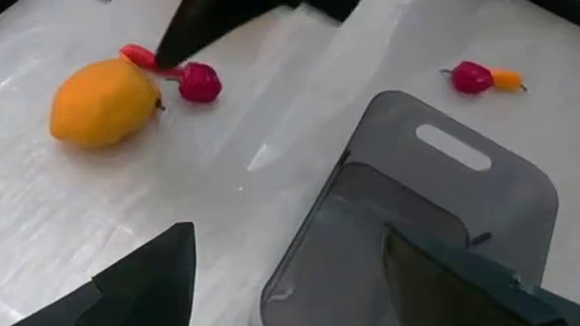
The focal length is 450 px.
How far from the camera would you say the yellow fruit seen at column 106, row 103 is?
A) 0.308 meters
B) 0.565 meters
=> A
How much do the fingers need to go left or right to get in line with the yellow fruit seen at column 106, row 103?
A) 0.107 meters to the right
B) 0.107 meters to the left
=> B
